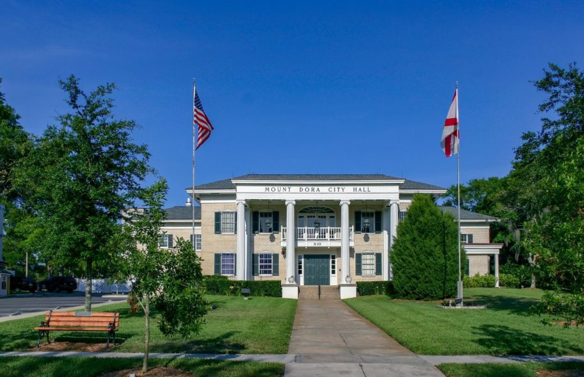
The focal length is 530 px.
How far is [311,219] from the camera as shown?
40781mm

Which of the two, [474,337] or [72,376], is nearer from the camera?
[72,376]

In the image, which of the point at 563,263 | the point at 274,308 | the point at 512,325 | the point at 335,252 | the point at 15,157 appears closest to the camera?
the point at 563,263

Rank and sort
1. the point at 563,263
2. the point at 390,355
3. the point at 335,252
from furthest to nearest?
the point at 335,252, the point at 390,355, the point at 563,263

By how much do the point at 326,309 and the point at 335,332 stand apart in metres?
9.93

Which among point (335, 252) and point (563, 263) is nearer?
point (563, 263)

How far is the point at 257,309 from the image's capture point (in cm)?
2467

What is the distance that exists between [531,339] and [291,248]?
23.4 metres

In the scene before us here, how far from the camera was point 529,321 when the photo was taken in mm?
18828

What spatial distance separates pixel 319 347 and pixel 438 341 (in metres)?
3.27

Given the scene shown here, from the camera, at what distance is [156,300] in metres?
11.0

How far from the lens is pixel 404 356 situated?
12891 mm

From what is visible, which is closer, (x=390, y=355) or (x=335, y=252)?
(x=390, y=355)

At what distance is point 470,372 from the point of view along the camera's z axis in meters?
10.9

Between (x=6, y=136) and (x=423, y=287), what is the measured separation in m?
36.9

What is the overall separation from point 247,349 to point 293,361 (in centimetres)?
191

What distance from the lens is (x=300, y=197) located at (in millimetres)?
37875

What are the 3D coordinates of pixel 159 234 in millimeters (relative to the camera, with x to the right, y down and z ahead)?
(-2839, 993, 11383)

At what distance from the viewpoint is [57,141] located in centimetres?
1977

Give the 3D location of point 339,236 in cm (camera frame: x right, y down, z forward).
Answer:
(348, 359, 3919)

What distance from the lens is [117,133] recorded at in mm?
20641

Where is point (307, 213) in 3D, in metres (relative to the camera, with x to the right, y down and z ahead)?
(1.21, 1.93, 40.75)

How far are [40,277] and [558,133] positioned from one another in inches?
2294
